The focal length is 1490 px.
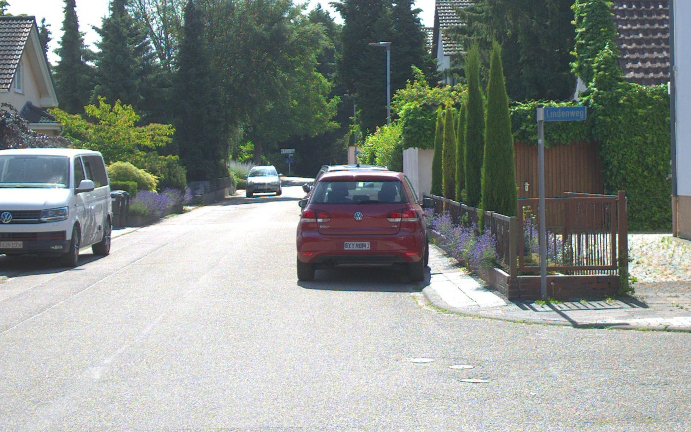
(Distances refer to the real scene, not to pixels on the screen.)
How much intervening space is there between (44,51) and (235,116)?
15743 mm

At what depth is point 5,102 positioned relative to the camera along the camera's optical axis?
40659 millimetres

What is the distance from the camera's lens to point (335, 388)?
10436 millimetres

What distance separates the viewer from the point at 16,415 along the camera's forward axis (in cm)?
950

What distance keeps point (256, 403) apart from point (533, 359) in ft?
9.78

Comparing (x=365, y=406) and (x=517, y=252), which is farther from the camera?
(x=517, y=252)

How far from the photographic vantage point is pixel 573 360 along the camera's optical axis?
11777mm

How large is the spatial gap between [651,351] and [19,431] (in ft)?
18.5

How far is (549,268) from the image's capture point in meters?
17.2

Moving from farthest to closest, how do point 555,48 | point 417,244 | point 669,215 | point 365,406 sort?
point 555,48
point 669,215
point 417,244
point 365,406

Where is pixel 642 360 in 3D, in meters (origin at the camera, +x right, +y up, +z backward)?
(2.35, -1.14, -11.79)

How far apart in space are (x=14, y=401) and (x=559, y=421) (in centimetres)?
373

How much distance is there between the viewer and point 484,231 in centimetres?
2061

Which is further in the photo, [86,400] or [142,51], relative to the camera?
[142,51]

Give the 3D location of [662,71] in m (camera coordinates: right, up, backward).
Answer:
(6.69, 3.04, -31.38)

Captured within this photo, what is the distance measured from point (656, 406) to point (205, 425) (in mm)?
2870

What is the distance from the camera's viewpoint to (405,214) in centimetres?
1965

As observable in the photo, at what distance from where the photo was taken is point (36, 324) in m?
15.4

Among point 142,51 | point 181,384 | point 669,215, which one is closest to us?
point 181,384

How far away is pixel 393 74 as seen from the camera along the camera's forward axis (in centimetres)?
6851

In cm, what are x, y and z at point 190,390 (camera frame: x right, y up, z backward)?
(-109, -121, -1050)

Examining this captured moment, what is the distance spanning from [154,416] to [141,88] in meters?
53.4

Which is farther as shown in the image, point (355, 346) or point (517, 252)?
point (517, 252)
